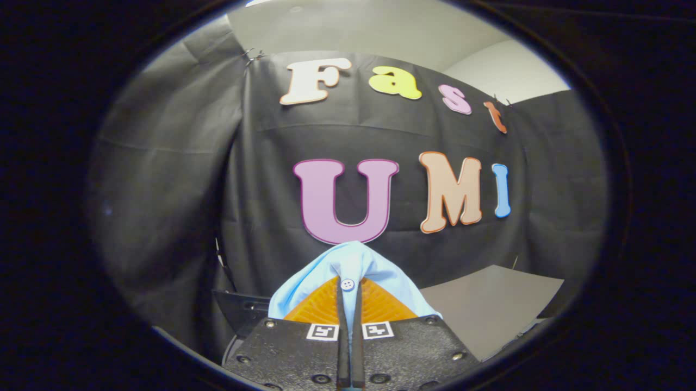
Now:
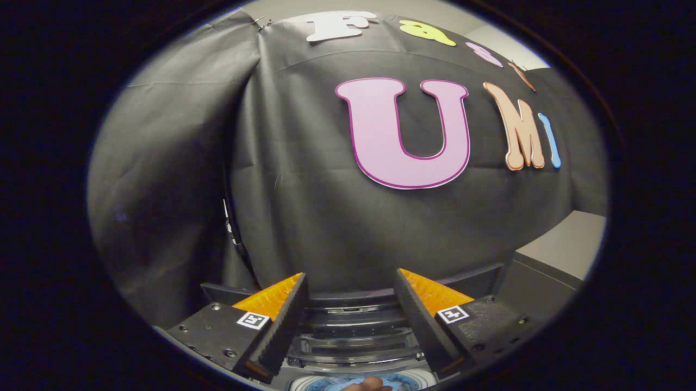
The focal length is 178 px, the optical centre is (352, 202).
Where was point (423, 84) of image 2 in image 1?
[359, 165]
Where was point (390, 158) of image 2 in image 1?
[326, 224]
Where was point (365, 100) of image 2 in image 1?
[313, 180]
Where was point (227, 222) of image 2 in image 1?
[218, 253]
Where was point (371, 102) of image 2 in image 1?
[317, 182]
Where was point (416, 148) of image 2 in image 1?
[346, 218]
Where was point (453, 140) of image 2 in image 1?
[374, 214]
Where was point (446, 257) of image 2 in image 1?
hidden
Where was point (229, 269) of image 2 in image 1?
[218, 281]
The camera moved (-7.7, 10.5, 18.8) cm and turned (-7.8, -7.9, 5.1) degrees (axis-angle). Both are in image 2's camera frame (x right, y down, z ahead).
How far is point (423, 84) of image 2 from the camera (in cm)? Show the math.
In image 1: (359, 165)
Lens distortion: too large to triangulate
Depth by eye ≈ 28.8 cm
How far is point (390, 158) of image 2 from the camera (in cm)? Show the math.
In image 1: (326, 224)
Lens distortion: too large to triangulate
Depth by eye ≈ 34.1 cm
